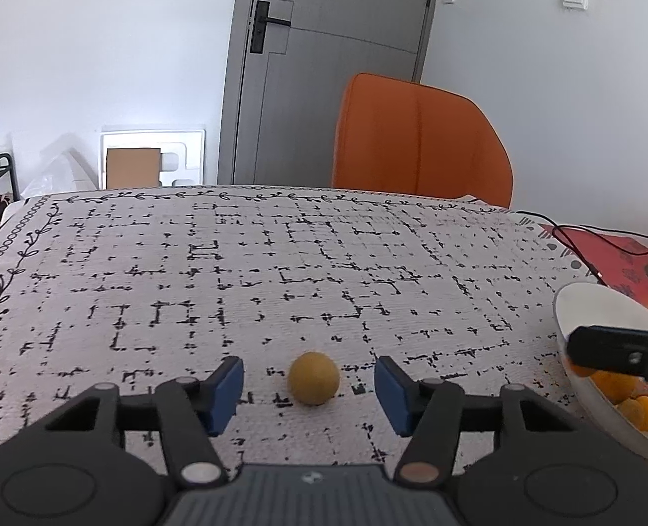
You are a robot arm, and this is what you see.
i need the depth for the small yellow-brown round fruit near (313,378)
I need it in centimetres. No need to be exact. 18 cm.
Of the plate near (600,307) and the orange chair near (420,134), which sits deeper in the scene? The orange chair.
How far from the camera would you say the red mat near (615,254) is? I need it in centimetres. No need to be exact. 53 cm.
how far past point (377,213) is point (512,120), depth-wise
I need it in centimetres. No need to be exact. 68 cm.
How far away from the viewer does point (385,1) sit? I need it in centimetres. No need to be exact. 135 cm.
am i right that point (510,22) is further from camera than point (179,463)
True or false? True.
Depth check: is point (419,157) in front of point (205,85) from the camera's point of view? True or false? True.
